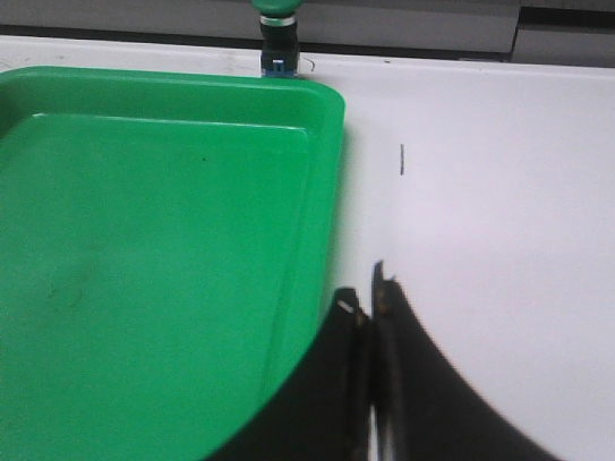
**In terms of the image's left and right, which way does the green cap at (273, 2) go to reach the green tray at (167, 199)?
A. right B. left**
B

**can you tell me if the green cap at (273, 2) is down or up from the green tray at (167, 199) in the picture?
A. down B. up**
B

